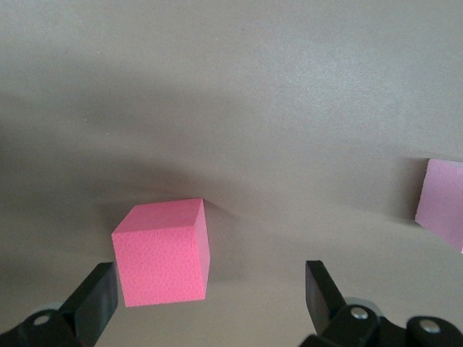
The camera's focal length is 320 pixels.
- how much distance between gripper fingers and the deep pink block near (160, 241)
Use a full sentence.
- From the end effector fingertips to the deep pink block near (160, 241) it is 74 millimetres.
